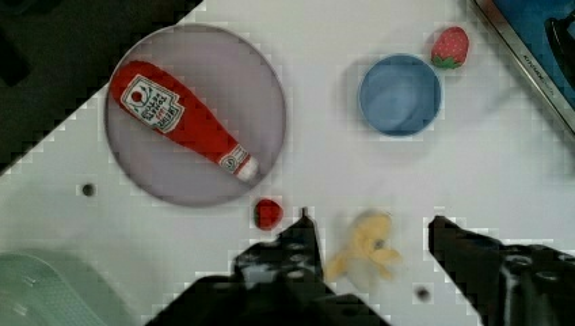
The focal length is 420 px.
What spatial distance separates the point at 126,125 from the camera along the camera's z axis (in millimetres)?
579

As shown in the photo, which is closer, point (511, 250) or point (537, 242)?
point (511, 250)

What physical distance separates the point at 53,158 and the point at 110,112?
0.11 metres

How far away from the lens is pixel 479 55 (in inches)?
23.54

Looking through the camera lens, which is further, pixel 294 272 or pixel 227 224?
pixel 227 224

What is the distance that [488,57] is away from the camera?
0.60 meters

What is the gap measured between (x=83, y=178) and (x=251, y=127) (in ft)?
0.81

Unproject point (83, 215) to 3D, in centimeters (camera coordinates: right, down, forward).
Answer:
(-29.7, 7.9, 58.9)

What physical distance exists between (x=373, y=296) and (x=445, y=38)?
37.3cm

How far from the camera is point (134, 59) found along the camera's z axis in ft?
1.87

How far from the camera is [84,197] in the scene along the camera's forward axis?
58.9 cm

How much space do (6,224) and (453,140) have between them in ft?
2.12

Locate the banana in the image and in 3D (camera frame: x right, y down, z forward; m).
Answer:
(366, 247), at (0.103, 0.127, 0.595)

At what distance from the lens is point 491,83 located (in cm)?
59.9

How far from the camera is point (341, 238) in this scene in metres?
0.59

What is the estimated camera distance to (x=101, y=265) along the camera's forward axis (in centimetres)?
58.9

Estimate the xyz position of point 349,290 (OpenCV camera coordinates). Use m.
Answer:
(0.078, 0.187, 0.597)

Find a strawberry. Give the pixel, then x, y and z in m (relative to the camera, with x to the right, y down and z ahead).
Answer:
(450, 46), at (0.210, -0.151, 0.564)
